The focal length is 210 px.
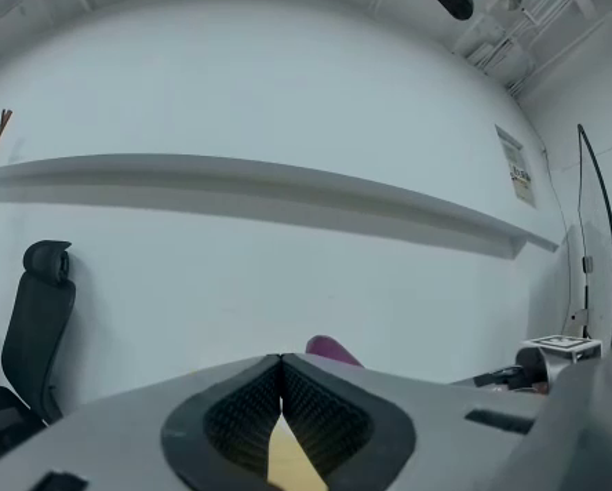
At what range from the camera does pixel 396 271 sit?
0.928 meters

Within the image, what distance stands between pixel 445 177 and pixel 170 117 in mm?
1210

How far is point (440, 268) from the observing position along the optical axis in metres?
0.997

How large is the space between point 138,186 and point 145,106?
34.7 cm

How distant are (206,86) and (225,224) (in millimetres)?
602

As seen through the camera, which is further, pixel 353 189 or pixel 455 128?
pixel 455 128

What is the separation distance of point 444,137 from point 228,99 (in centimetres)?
105.5

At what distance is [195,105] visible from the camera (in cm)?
66.4

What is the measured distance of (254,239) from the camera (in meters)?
0.805

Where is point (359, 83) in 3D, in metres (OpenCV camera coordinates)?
(0.276, -0.781, 0.869)

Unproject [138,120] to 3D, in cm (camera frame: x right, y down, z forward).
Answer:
(-64.7, -51.3, 60.1)

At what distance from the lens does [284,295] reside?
0.793 m

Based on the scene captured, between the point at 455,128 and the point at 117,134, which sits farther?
the point at 455,128

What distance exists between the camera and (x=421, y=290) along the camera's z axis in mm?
945

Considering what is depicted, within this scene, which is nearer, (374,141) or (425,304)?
(374,141)

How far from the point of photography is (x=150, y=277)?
26.78 inches

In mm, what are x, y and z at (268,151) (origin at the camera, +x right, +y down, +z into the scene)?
(-128, -337, 695)

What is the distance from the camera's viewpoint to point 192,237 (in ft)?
2.454

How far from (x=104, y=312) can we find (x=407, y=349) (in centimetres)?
135.3

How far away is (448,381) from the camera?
2.957 feet

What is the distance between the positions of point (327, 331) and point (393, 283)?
14.62 inches
